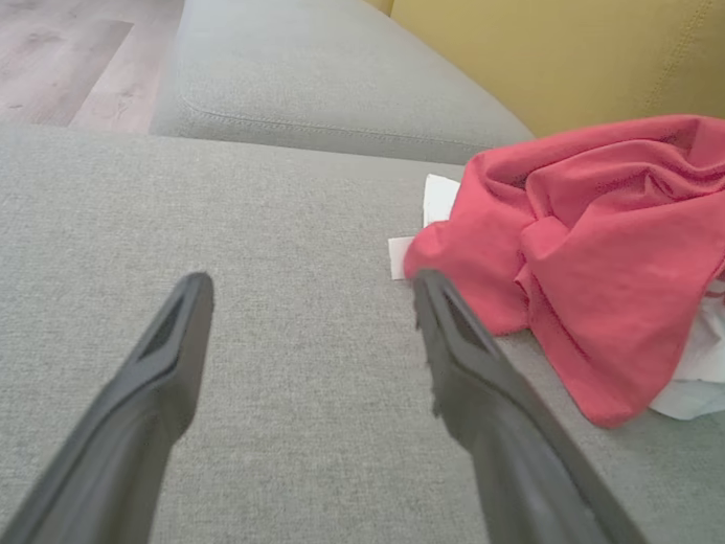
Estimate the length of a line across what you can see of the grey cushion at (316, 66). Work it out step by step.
True size ≈ 51.5 cm
Endpoints: (172, 52), (474, 82)
Size in the image = sqrt((474 - 172)^2 + (82 - 52)^2) = 303 px
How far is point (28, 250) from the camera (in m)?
0.286
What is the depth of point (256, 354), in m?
0.249
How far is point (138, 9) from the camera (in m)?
2.475
